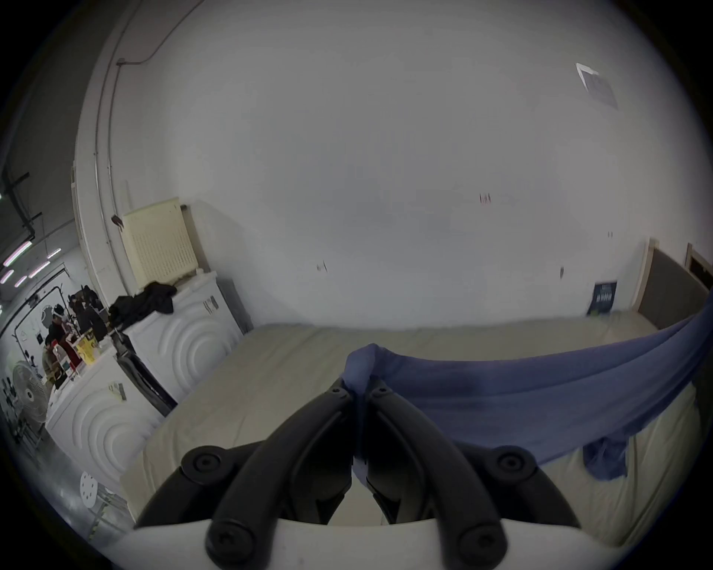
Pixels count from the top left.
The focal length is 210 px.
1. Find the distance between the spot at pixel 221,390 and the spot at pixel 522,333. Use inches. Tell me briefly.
Roughly 43.8 inches.
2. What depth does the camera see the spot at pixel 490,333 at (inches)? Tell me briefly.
25.0 inches.
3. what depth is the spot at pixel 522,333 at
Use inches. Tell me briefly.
Around 22.9 inches.
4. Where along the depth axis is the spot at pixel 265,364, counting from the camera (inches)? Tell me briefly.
About 28.9 inches from the camera.
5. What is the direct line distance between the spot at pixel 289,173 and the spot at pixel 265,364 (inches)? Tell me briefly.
Around 29.5 inches.
